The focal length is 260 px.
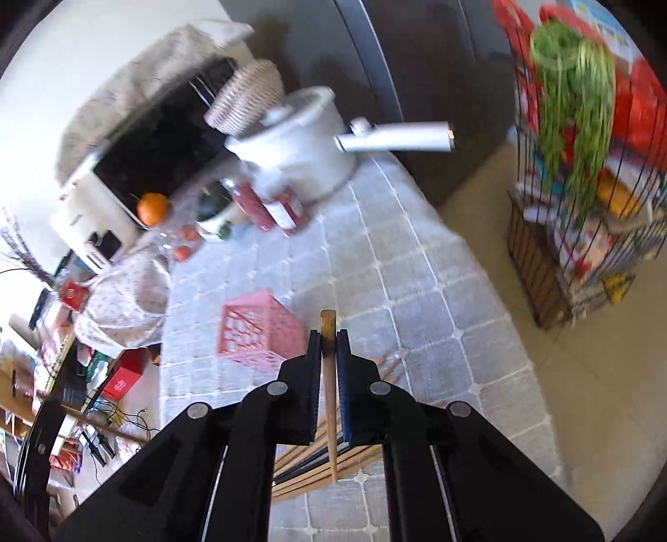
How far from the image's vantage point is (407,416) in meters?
0.065

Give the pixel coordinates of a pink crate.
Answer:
(259, 329)

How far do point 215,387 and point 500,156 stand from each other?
1.219m

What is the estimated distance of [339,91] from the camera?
562 millimetres

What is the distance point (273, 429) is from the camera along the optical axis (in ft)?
0.208

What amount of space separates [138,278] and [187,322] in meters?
0.330

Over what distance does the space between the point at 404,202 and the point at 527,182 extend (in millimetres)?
296

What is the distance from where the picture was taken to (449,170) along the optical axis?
0.699m

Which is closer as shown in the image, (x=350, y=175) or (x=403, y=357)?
(x=403, y=357)

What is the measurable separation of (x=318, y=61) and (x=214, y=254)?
578 mm

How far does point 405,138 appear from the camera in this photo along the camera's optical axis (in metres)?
0.373

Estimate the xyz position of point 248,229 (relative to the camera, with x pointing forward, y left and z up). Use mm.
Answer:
(561, 184, 107)

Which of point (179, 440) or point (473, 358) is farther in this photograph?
point (473, 358)

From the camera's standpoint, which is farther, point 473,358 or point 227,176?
point 227,176

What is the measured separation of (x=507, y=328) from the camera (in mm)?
252

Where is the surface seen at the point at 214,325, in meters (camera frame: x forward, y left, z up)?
(0.443, 0.214, -0.093)

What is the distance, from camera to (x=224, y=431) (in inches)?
2.53

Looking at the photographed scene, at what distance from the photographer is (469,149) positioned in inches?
27.72
